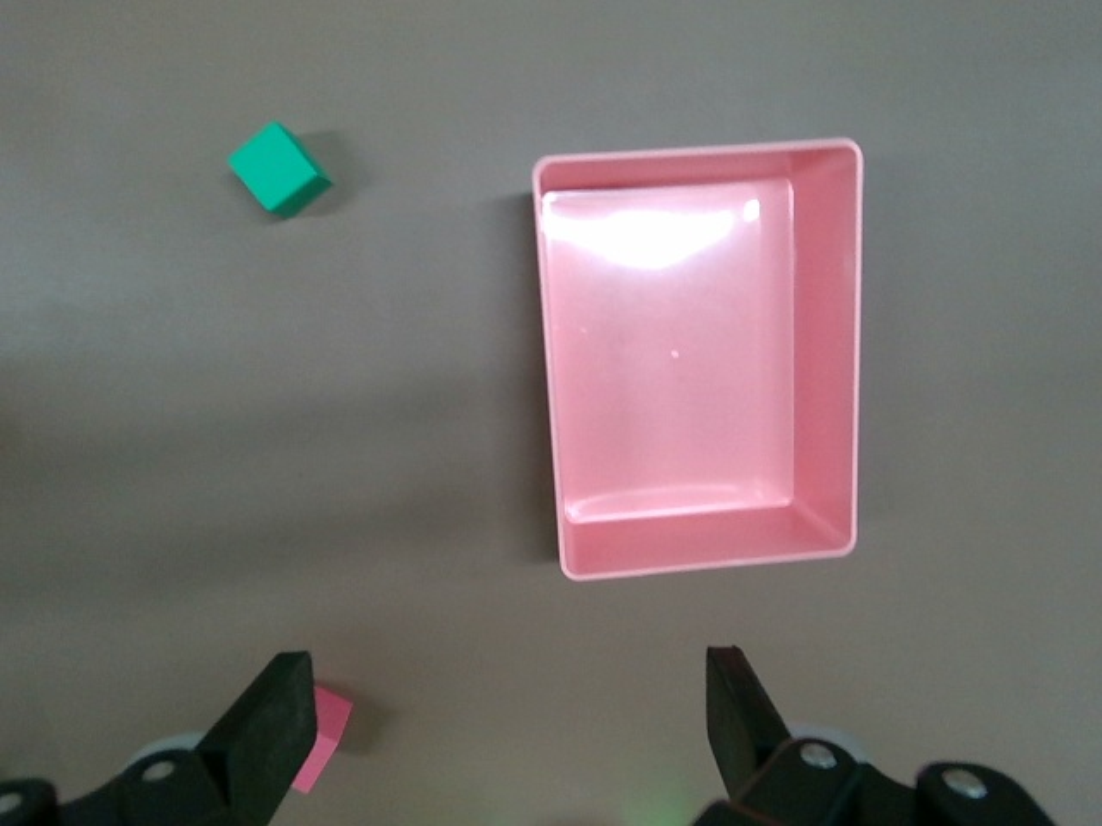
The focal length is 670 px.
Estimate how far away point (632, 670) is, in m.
0.660
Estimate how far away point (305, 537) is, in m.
0.614
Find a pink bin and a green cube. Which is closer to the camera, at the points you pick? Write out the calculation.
Pink bin: pixel (701, 267), depth ≈ 58.6 cm
Green cube: pixel (272, 164), depth ≈ 50.5 cm
Comparison: 50.5 < 58.6
Answer: green cube
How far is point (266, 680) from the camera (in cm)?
13.1
